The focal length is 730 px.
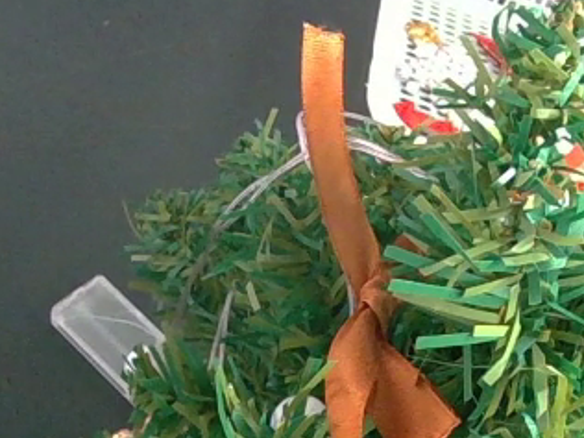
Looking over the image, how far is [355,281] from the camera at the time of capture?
0.16m

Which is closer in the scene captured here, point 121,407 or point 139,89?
point 121,407

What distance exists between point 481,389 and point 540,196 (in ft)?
0.12

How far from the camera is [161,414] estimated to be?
188 millimetres

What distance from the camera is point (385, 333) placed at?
0.15 metres

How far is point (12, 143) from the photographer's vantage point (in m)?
0.44

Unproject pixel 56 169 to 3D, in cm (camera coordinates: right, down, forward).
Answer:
(-13.8, -2.9, 43.6)

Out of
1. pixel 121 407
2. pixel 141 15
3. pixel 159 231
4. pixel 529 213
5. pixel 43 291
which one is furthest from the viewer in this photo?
pixel 141 15

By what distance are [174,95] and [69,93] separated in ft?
0.22

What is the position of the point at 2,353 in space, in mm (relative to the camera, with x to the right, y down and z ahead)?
(-142, 66, 366)

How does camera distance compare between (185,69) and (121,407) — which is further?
(185,69)

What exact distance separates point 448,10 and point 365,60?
0.398 feet

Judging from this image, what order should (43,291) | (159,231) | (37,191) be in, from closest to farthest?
1. (159,231)
2. (43,291)
3. (37,191)

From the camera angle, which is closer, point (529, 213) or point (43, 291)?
point (529, 213)

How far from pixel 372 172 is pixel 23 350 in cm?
24.7

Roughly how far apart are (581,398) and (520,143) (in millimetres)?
47

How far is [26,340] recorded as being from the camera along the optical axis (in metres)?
0.37

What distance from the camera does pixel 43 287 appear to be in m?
0.39

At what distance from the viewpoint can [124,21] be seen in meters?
0.52

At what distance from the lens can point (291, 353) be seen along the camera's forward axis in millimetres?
183

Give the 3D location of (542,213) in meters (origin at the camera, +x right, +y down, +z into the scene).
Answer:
(0.041, -0.001, 0.117)

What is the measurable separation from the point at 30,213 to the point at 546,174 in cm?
35.2

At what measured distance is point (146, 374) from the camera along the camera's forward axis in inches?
7.68
